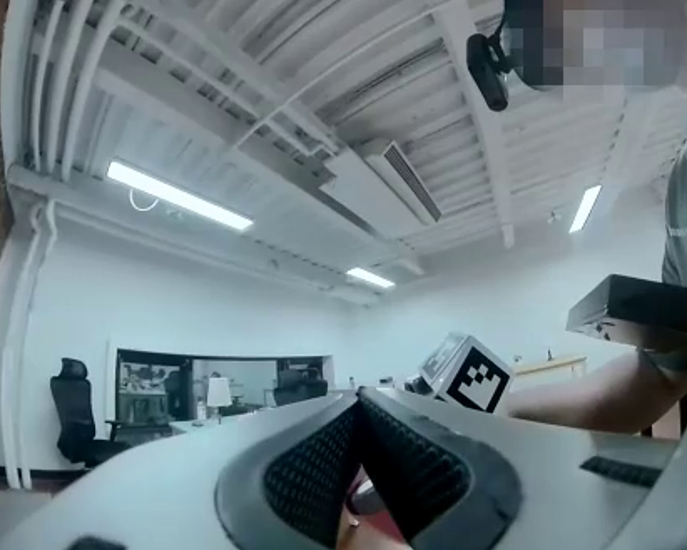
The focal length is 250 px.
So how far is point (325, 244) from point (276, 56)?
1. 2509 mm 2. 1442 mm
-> 1
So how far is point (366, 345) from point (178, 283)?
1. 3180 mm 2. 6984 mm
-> 1
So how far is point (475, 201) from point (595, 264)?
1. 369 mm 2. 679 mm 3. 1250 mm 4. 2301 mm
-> 4
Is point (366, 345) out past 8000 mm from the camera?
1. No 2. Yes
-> 1
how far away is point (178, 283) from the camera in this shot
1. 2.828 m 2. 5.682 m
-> 1
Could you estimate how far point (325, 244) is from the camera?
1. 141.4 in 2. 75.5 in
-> 1
